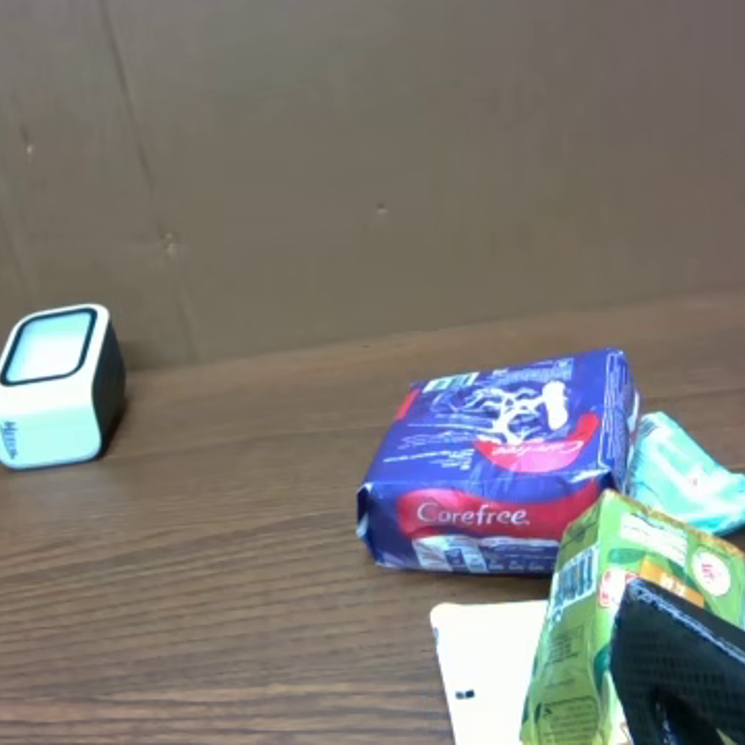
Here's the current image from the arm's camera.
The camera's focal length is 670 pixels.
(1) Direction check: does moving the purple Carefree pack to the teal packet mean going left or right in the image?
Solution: right
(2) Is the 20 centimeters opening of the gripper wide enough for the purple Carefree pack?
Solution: yes
